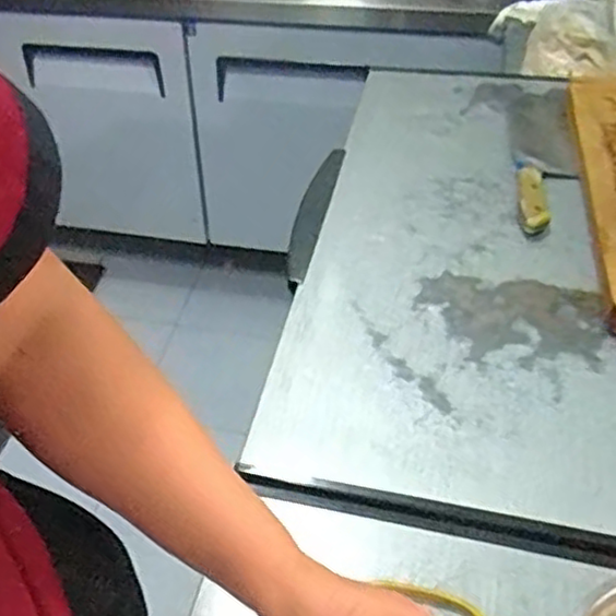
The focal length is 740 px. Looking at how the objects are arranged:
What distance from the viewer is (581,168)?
91.6cm

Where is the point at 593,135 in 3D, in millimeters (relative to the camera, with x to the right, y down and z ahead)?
(339, -204, 940)

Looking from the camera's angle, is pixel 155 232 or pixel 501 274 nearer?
pixel 501 274

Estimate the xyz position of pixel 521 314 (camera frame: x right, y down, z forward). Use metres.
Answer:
(0.210, 0.007, 0.758)

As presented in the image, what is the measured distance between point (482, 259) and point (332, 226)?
16.9 centimetres

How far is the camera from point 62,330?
1.300 feet

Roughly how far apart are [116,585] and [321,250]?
460 mm

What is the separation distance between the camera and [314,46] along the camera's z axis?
151.2 centimetres

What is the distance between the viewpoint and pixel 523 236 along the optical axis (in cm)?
84.0

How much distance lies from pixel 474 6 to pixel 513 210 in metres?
0.727

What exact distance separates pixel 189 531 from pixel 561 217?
60.8 centimetres

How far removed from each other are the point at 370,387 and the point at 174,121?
3.830 ft

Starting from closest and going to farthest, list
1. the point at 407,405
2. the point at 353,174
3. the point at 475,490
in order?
the point at 475,490
the point at 407,405
the point at 353,174

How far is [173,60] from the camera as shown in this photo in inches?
63.46

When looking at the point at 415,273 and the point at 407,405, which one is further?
the point at 415,273

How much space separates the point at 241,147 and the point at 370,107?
620mm

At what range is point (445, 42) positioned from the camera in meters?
1.418

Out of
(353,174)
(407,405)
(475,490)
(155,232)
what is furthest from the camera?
(155,232)

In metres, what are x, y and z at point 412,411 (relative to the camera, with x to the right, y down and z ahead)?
(0.093, 0.094, 0.673)

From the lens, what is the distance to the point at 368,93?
1132 millimetres

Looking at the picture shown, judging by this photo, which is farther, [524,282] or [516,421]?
[524,282]

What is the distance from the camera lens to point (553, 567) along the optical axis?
22.42 inches

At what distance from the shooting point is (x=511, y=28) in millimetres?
1365
